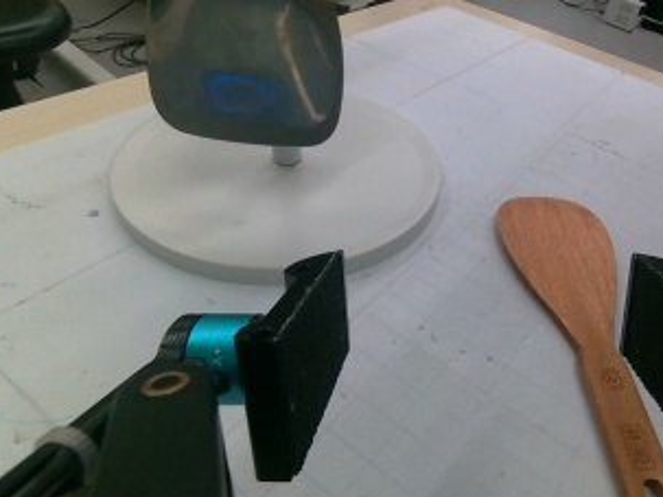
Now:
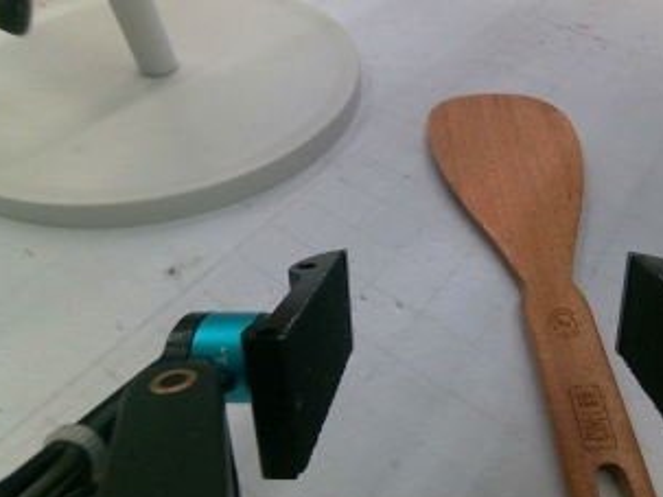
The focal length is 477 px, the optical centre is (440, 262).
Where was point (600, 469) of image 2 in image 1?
[645, 484]
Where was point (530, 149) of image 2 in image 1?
[575, 244]
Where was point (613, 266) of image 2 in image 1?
hidden
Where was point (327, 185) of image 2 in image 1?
[424, 261]
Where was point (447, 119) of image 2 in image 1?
[511, 215]
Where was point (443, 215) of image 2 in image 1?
[513, 291]
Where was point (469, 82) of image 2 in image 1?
[521, 183]
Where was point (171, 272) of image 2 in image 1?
hidden
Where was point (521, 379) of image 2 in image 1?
[583, 419]
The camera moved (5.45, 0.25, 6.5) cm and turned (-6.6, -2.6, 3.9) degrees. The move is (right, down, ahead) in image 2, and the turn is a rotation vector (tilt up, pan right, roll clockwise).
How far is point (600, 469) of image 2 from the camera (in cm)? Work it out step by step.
Same point in image 1: (645, 484)
Lens distortion: small
With the camera's turn undone = (645, 484) rotated by (6.6, 2.6, -3.9) degrees = (674, 410)
Shift in x = 674 − 600 = 74 px
Pixels from centre = 674 − 440 = 234 px
Depth = (focal length × move right − pixels from centre × move ahead) / shift = (477 × 5.45 − 234 × 6.5) / 74 = (2599.65 − 1521) / 74 = 1078.65 / 74 = 14.6 cm
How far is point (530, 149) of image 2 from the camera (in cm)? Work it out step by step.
Same point in image 1: (575, 244)
Lens distortion: small
With the camera's turn undone = (575, 244) rotated by (6.6, 2.6, -3.9) degrees = (597, 178)
Shift in x = 597 − 530 = 67 px
Pixels from centre = 597 − 440 = 157 px
Depth = (focal length × move right − pixels from centre × move ahead) / shift = (477 × 5.45 − 157 × 6.5) / 67 = (2599.65 − 1020.5) / 67 = 1579.15 / 67 = 23.6 cm
